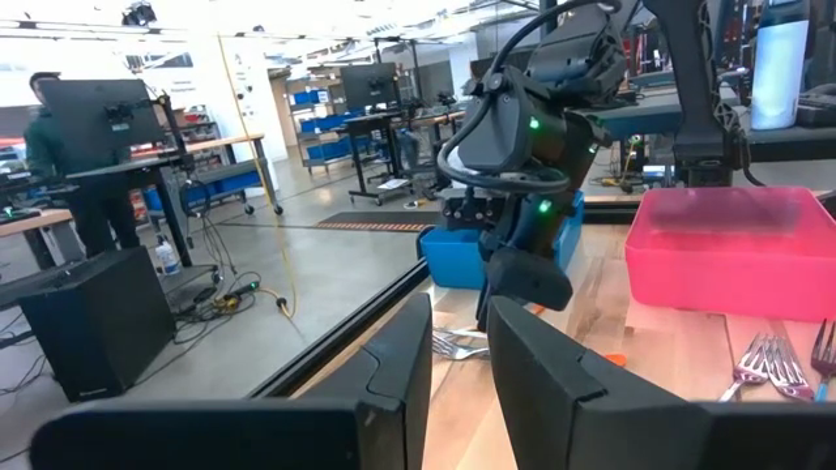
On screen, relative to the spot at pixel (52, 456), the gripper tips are higher.
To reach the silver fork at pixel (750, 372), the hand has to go right.
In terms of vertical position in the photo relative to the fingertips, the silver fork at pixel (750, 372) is further down.
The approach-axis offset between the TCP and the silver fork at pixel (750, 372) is 0.184 meters.
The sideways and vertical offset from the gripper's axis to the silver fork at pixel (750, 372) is 0.253 meters right and 0.160 meters down.
